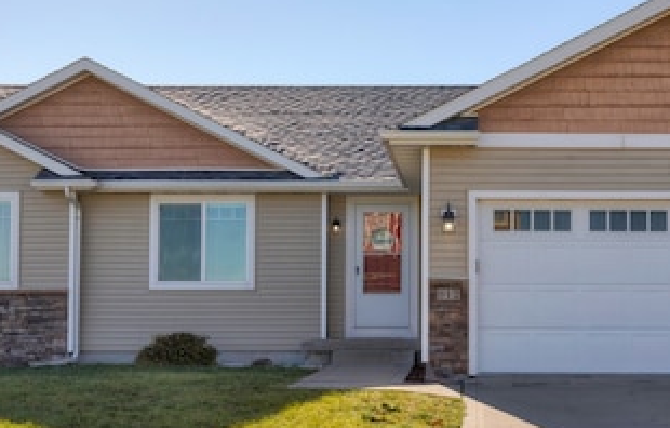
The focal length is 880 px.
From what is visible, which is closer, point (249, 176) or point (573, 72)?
point (573, 72)

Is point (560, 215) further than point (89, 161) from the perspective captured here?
No

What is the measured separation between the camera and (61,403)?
9.81m

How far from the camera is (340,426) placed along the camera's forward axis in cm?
826

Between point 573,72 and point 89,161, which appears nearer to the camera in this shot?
point 573,72

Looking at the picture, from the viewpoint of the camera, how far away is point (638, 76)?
432 inches

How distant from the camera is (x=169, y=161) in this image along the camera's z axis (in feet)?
48.9

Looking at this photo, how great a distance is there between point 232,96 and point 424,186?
7888 millimetres

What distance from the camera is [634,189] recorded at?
10864 mm

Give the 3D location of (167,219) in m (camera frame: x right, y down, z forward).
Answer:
(-2.66, 0.09, 14.52)

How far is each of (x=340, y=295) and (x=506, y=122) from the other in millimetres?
4598

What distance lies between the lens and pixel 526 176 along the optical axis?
11046 millimetres

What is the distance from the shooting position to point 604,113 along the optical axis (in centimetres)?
1100

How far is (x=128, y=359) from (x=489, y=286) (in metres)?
6.29

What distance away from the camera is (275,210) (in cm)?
1434

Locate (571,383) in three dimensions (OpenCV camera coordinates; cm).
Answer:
(286, 205, 1041)

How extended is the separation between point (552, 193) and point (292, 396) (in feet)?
13.4

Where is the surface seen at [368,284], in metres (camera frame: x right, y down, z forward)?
(0.56, 1.14, 14.35)

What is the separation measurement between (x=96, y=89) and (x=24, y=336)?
4.18 meters

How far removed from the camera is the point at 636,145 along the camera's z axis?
35.7 ft

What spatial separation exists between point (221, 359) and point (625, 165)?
6979mm
